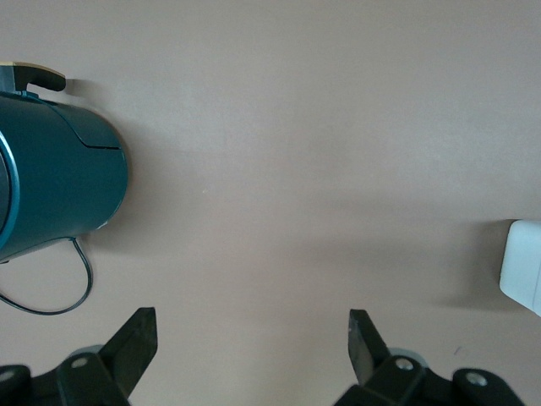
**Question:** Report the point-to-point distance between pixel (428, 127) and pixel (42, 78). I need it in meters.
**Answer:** The estimated distance from pixel (42, 78) to pixel (428, 127) is 0.632 m.

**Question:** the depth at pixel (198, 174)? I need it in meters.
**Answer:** Along the camera's viewing axis, pixel (198, 174) is 0.590 m out.

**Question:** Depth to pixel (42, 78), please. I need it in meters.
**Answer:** Along the camera's viewing axis, pixel (42, 78) is 0.494 m out.

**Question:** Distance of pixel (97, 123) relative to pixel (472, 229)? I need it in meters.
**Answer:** The Euclidean distance from pixel (472, 229) to pixel (97, 123) measures 0.682 m.

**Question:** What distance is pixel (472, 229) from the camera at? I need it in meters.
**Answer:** Judging by eye, pixel (472, 229) is 0.594 m from the camera.

